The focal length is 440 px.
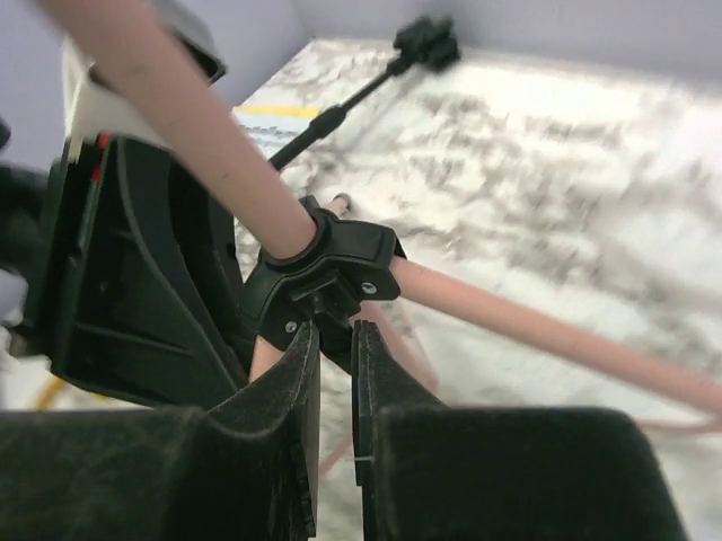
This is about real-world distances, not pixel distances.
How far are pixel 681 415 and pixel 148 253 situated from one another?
302 mm

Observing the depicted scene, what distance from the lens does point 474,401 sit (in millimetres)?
314

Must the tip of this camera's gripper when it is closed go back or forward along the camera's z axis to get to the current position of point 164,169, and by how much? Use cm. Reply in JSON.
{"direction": "forward", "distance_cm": 3.0}

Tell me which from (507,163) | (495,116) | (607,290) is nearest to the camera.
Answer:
(607,290)

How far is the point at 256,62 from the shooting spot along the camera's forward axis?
785 millimetres

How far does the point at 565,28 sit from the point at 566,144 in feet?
0.46

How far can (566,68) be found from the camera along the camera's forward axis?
473 millimetres

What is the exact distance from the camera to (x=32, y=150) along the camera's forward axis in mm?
633

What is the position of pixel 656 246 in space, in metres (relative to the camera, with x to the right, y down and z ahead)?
(0.217, -0.020, 0.325)

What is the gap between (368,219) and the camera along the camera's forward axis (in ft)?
1.52

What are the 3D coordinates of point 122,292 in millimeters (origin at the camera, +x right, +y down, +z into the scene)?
(-98, 8, 177)

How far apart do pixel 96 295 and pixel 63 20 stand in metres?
0.11

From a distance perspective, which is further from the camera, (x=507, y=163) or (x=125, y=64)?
(x=507, y=163)

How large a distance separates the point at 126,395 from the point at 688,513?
0.29 metres

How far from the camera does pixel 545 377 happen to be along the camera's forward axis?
0.999 feet

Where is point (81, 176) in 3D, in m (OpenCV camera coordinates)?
(-0.113, -0.039, 0.175)

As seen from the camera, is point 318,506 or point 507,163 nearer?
point 318,506

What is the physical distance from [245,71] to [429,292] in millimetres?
763

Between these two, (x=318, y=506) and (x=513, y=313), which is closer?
(x=318, y=506)

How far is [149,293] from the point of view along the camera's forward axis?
6.78 inches

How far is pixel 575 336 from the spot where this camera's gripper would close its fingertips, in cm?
8.0

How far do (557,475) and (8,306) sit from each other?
0.88 metres

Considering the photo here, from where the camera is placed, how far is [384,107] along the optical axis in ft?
1.87

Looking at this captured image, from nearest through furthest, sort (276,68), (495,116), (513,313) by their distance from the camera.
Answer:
1. (513,313)
2. (495,116)
3. (276,68)

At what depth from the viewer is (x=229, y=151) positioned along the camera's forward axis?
4.75 inches

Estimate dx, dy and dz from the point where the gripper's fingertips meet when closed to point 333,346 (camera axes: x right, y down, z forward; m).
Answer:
(-0.005, 0.006, 0.004)

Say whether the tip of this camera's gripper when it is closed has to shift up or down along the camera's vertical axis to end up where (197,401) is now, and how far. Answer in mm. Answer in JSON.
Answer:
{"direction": "down", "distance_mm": 29}
